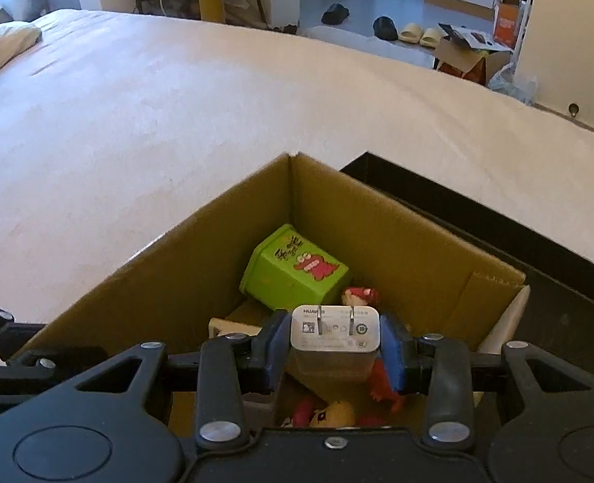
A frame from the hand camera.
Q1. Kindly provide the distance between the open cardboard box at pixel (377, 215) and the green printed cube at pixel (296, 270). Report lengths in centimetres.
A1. Just about 5 cm.

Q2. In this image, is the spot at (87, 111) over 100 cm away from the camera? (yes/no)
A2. no

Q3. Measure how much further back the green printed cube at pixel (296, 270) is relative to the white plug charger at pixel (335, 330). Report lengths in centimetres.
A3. The green printed cube at pixel (296, 270) sits 9 cm further back.

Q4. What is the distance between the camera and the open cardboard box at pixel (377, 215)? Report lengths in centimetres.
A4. That's 20 cm.

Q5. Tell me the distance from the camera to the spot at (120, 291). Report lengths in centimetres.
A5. That's 17 cm.

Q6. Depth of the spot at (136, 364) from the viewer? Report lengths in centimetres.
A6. I'd say 8 cm.

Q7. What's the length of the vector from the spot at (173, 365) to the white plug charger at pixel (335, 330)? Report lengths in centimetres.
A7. It comes to 6 cm.

